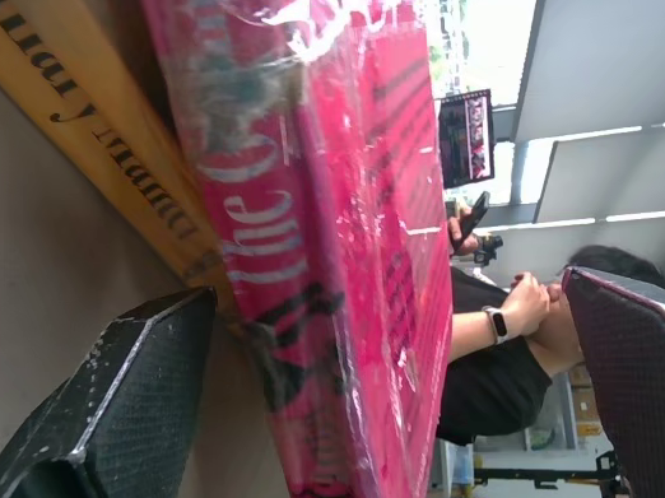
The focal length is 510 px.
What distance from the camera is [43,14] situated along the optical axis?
3.30 inches

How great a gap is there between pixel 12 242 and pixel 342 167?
6.3 cm

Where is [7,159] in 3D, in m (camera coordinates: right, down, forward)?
(-0.061, -0.017, 0.095)

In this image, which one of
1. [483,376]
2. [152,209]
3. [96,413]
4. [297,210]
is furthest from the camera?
[483,376]

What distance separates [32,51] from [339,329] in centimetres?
7.2

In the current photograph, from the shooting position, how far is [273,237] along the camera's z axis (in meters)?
0.085

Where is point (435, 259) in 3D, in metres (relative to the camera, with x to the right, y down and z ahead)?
(0.040, 0.004, 0.195)

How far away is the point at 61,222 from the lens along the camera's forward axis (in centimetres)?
10.5

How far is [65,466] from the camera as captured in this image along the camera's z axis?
0.057m

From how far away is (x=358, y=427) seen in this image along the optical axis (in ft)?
0.316

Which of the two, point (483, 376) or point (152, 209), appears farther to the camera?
point (483, 376)

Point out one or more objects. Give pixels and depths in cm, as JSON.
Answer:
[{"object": "seated person", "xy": [500, 333], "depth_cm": 95.3}]

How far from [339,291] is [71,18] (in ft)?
0.207

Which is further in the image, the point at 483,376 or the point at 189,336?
the point at 483,376

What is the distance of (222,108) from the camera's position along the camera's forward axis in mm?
78

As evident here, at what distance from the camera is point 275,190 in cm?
8.2

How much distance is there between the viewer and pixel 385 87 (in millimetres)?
136

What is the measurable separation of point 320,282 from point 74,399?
0.041 metres
